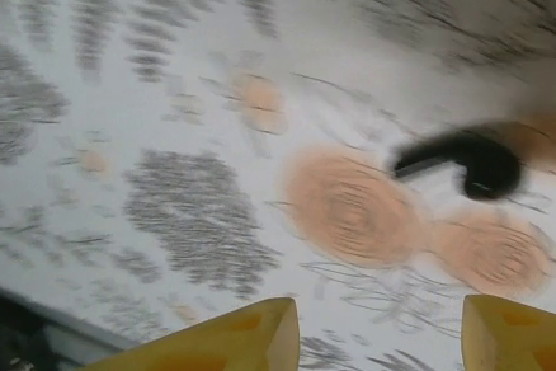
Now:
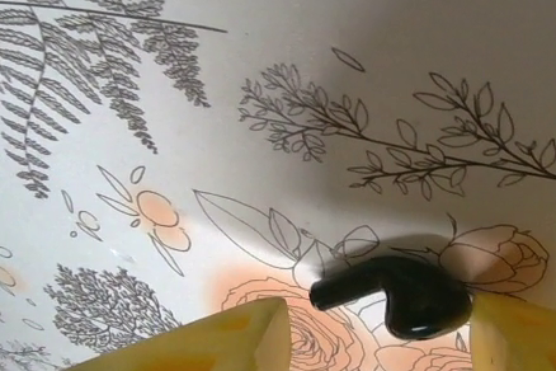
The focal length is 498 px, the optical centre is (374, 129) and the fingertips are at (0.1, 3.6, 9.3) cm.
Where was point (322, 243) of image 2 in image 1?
[402, 126]
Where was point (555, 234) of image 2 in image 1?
out of view
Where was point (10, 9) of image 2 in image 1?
out of view
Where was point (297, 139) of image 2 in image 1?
[400, 29]
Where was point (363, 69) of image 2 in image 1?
out of view
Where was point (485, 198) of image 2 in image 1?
[544, 84]
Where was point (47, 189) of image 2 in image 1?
[161, 74]
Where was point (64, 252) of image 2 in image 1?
[156, 136]
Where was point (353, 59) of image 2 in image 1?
out of view
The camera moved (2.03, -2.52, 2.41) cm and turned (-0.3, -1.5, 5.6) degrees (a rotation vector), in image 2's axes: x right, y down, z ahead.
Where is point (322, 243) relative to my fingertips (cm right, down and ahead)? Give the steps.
Same point in image 1: (402, 126)
Lens distortion: small
Corrected for the turn = (402, 126) rotated by (0.3, 1.5, -5.6) degrees = (415, 120)
Shift in y = 120 - 243 = -123 px
Pixels from centre = 120 - 129 = -9 px
Depth = (focal length * move down - pixels from centre * move ahead) / shift = (498 * (-2.52) - (-9) * 2.41) / (-123) = (-1254.96 - (-21.69)) / (-123) = -1233.27 / (-123) = 10.0 cm
Right of the camera = (x - centre x) * depth / focal length = (322 - 374) * 10.0 / 498 = -1.0 cm
Down from the camera = (y - centre y) * depth / focal length = (243 - 129) * 10.0 / 498 = 2.3 cm
From the fingertips = (right, down, depth) - fingertips = (-1.0, 2.3, 10.0) - (0.1, 3.6, 9.3) = (-1.1, -1.3, 0.7) cm
Between the fingers? maybe
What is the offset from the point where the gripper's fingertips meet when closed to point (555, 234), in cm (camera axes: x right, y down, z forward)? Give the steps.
Same point in image 1: out of view, so can't triangulate
Estimated depth ≈ 8.1 cm
Right of the camera = (x - centre x) * depth / focal length = (555 - 374) * 8.1 / 498 = 2.9 cm
Down from the camera = (y - centre y) * depth / focal length = (234 - 129) * 8.1 / 498 = 1.7 cm
From the fingertips = (right, down, depth) - fingertips = (2.9, 1.7, 8.1) - (0.1, 3.6, 9.3) = (2.8, -1.9, -1.2) cm
Between the fingers? no
